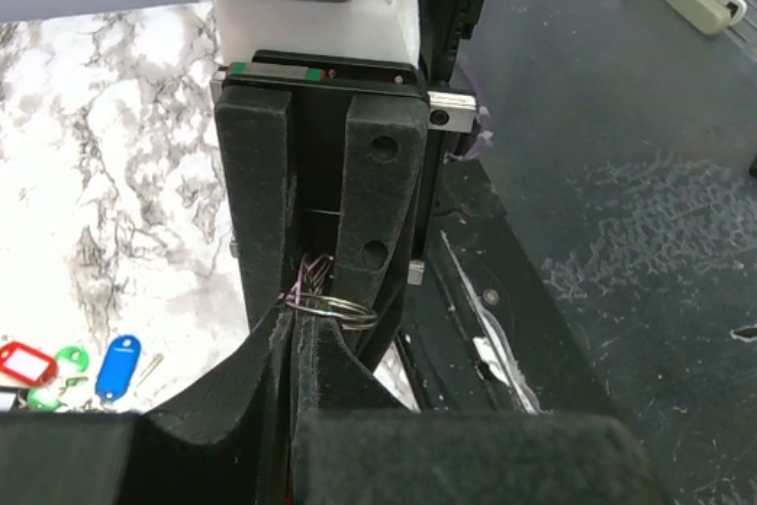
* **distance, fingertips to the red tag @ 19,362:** 31.1 centimeters
